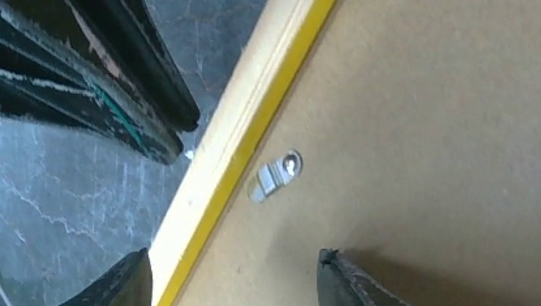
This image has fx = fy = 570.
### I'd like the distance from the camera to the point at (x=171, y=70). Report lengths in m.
0.171

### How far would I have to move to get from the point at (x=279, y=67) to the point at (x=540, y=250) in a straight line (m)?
0.079

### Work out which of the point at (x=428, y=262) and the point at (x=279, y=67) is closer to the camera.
point at (x=428, y=262)

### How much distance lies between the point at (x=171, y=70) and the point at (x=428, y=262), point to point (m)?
0.092

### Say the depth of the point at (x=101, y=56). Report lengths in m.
0.148

